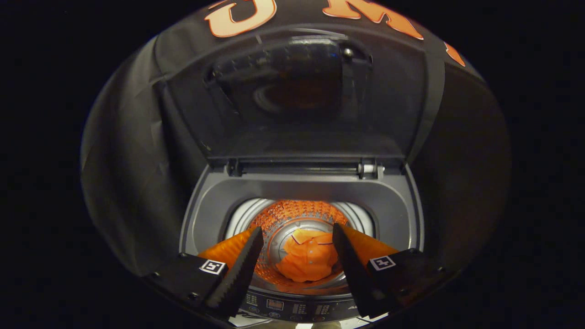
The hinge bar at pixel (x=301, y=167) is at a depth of 0.208 metres.
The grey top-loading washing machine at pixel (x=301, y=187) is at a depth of 0.205 metres.
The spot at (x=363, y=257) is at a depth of 0.079 metres.
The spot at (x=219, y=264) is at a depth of 0.065 metres.
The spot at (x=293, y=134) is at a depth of 0.195 metres.
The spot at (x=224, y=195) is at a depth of 0.220 metres.
